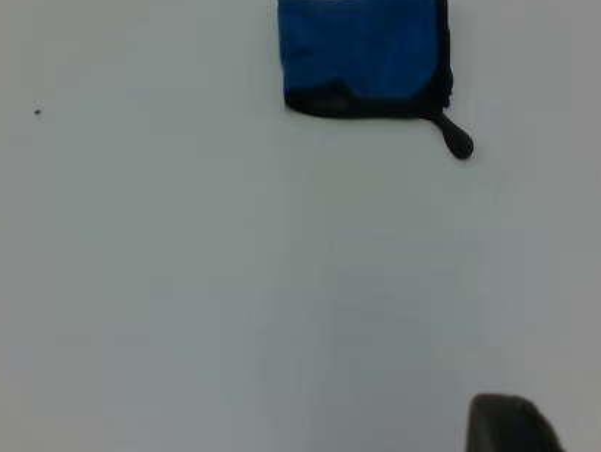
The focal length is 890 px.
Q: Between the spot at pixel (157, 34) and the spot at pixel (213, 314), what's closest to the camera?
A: The spot at pixel (213, 314)
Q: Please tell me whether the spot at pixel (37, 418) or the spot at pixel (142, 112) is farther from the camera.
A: The spot at pixel (142, 112)
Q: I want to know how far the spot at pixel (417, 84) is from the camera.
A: 59.4 centimeters
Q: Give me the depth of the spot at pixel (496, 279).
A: 53.8 centimeters
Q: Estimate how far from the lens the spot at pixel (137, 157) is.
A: 56.5 centimeters
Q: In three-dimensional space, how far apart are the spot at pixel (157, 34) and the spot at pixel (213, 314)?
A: 21.9 centimeters
